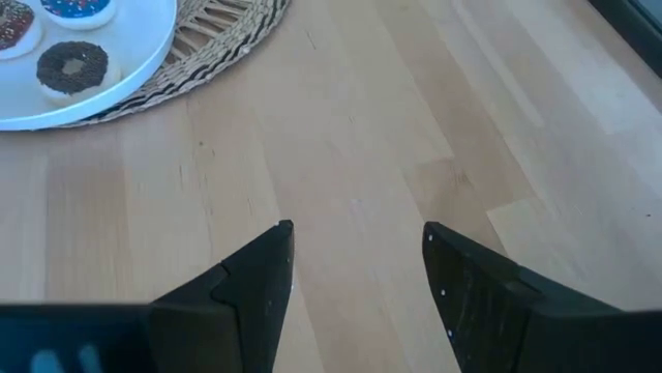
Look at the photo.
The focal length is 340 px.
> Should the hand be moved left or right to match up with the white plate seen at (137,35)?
My answer: left.
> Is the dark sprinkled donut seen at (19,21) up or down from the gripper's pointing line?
Move up.
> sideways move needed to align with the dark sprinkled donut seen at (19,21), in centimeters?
23.6 cm to the left, approximately.
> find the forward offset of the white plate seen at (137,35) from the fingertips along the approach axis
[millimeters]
Estimated 192 mm.
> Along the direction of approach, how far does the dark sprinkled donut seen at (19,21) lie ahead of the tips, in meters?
Roughly 0.172 m ahead of the tips.
